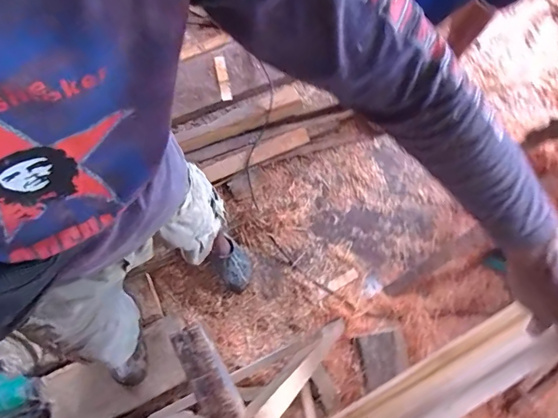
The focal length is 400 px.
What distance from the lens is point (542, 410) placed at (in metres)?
1.208

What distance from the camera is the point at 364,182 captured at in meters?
1.570

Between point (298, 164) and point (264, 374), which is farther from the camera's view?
point (298, 164)

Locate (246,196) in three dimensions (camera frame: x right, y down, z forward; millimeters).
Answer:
(-120, -45, 1487)

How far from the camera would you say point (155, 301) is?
53.67 inches

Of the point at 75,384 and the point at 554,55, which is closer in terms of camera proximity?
the point at 75,384

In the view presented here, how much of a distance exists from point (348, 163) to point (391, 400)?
110.5 centimetres

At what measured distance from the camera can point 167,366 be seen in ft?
4.133

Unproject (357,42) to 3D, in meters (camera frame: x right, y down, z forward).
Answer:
(0.058, -0.123, 0.297)

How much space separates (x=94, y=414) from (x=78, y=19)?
1.284m

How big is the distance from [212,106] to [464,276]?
1.117 metres

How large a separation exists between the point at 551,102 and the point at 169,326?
178.0 centimetres

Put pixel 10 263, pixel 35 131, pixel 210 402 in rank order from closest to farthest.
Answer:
pixel 35 131
pixel 10 263
pixel 210 402

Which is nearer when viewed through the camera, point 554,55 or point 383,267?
point 383,267

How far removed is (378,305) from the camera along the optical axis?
142.7 cm

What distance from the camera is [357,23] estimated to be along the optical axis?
0.291 m

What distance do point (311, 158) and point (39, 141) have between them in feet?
4.280

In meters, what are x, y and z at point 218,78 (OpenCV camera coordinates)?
(-0.231, -0.497, 1.524)

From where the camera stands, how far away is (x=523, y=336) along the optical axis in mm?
508

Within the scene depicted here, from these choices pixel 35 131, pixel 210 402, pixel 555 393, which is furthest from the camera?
pixel 555 393

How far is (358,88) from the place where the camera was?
327 millimetres

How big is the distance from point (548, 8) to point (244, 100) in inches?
57.74

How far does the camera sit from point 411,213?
1.541m
